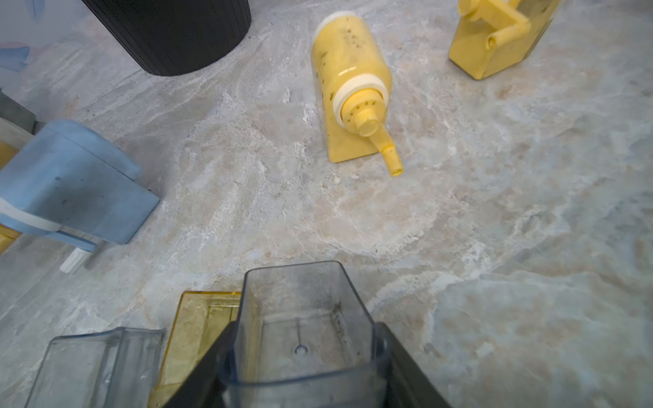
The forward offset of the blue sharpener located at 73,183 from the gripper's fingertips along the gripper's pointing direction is 8.4 centimetres.
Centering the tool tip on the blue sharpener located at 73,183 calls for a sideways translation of 16.7 centimetres to the left.
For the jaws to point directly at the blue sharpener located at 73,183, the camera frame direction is up.
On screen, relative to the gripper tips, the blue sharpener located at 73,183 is higher.
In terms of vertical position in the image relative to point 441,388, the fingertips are further up.
